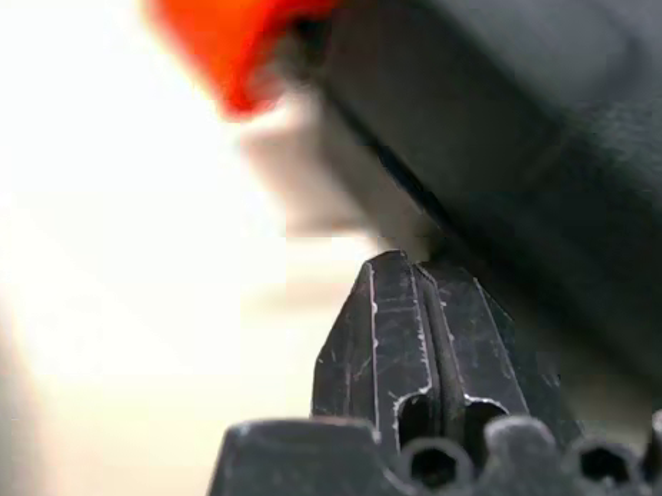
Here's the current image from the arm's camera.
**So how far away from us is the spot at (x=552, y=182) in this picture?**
approx. 6.5 centimetres

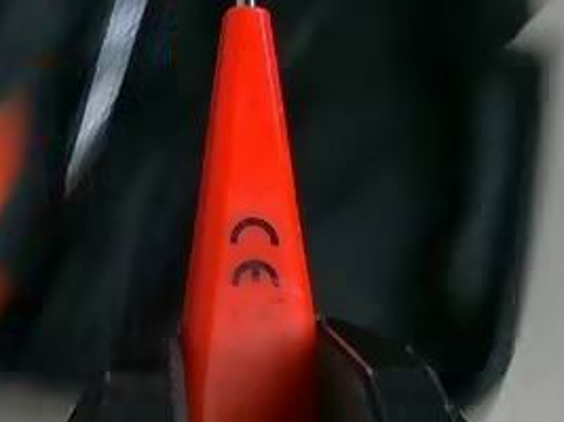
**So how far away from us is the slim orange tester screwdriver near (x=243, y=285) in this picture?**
approx. 9.4 centimetres

